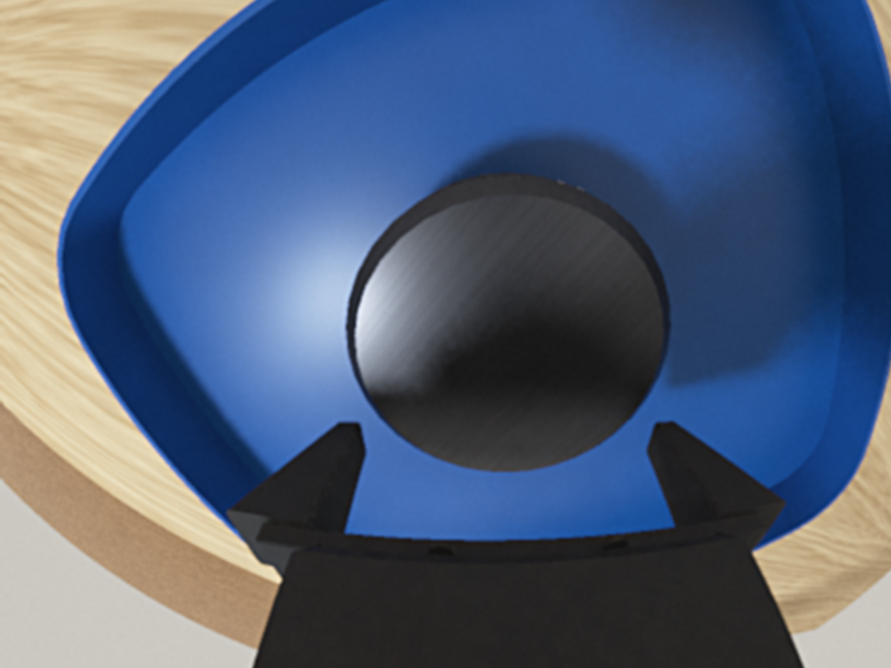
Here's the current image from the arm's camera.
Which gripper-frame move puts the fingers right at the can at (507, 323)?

0.3 centimetres to the left; 4.2 centimetres up; 0.9 centimetres back.

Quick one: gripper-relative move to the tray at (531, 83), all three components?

0.5 centimetres to the right; 10.3 centimetres up; 2.5 centimetres forward.

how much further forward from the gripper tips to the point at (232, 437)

Around 2.8 centimetres.

